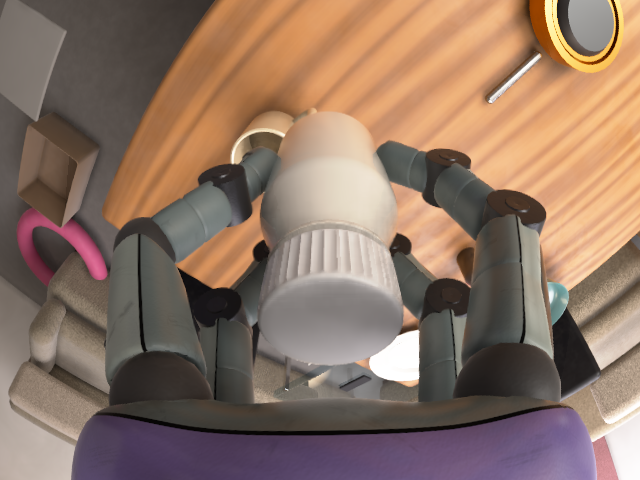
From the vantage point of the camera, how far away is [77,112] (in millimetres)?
1098

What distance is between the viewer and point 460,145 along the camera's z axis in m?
0.442

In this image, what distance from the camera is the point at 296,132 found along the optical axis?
122 millimetres

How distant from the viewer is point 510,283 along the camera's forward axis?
53 millimetres

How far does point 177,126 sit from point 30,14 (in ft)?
1.147

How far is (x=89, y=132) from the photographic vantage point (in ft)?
3.812

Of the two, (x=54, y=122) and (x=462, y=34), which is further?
(x=54, y=122)

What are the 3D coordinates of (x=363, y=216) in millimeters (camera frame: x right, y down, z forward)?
(11, -6, 85)

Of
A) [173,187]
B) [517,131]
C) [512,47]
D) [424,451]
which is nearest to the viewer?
[424,451]

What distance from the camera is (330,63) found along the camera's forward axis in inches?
14.91

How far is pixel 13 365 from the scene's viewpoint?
1521 mm

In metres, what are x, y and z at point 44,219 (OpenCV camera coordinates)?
(-1.451, -0.108, 1.280)

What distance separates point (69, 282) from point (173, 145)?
1.509 m

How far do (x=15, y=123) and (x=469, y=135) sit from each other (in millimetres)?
1967

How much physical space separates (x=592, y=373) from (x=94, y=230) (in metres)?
2.401

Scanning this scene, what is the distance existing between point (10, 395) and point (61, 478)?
3.086ft

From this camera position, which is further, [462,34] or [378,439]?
[462,34]

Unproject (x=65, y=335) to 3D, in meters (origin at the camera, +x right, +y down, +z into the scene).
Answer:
(-1.310, 0.492, 1.266)

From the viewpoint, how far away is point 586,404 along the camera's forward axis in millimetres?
1466

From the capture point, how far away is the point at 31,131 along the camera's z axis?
98.7 cm

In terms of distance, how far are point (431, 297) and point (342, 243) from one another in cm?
4.7

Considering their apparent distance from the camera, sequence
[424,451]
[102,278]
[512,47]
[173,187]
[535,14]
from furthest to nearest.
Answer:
[102,278], [173,187], [512,47], [535,14], [424,451]

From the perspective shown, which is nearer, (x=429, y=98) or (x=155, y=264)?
(x=155, y=264)
